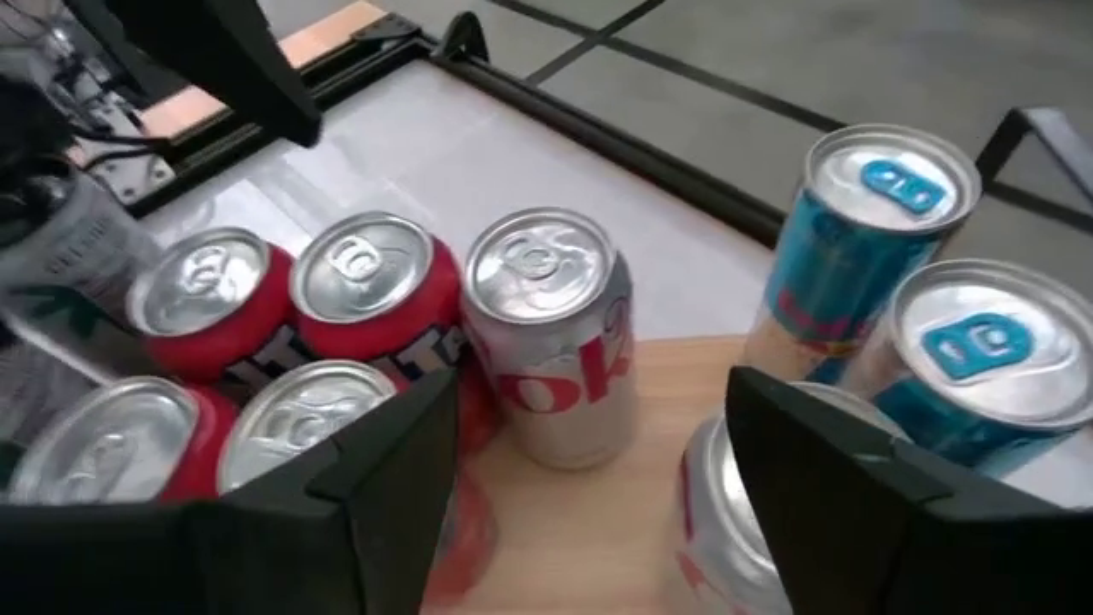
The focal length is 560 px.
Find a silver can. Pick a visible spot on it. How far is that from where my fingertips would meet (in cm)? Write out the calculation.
Where the fingertips would meet: at (597, 401), depth: about 10.9 cm
Silver can: at (550, 349), depth: about 18.9 cm
Forward = object depth - fingertip depth = 18.9 - 10.9 = 8.0 cm
Right of the fingertips: about -0.8 cm
Down from the fingertips: about -0.4 cm
Straight-line distance = sqrt(forward^2 + right^2 + down^2) = sqrt(8.0^2 + (-0.8)^2 + (-0.4)^2) = 8.0 cm
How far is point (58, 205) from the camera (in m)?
0.199
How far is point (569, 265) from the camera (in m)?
0.197
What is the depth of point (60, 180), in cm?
20.7
